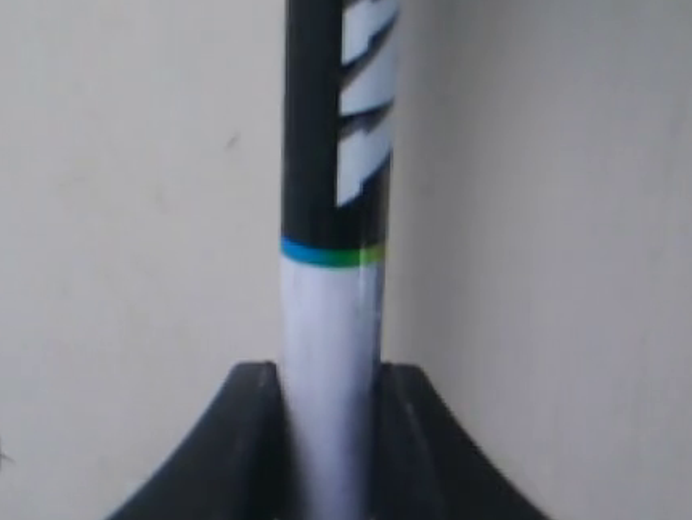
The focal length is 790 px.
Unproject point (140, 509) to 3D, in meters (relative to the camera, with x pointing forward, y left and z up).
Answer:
(0.078, 0.020, -0.024)

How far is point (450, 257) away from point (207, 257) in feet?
0.15

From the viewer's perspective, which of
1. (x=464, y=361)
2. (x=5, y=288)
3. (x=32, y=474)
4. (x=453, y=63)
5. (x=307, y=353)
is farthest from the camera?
(x=32, y=474)

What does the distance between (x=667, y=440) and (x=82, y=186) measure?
0.375 ft

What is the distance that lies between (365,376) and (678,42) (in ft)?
0.21

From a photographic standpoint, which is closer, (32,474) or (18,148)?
(18,148)

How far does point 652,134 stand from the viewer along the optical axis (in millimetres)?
117

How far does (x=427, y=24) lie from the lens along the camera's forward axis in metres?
0.12

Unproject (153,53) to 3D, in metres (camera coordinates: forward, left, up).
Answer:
(0.135, 0.033, 0.036)

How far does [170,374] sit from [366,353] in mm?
74

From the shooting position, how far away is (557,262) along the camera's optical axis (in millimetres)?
129

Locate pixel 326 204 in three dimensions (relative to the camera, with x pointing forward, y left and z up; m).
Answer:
(0.093, 0.002, 0.007)

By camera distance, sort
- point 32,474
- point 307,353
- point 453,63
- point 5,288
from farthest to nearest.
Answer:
point 32,474
point 5,288
point 453,63
point 307,353

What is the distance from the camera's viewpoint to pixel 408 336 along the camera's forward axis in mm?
143

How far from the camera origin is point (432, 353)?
144mm

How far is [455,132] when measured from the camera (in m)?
0.12

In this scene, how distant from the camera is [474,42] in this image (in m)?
0.12

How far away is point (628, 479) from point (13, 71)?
5.22 inches

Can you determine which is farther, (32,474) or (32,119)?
(32,474)

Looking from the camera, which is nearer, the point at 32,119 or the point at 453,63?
the point at 453,63

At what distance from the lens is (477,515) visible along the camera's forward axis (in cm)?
7.9

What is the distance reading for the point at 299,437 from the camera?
104 mm

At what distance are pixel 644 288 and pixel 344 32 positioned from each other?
0.07 m
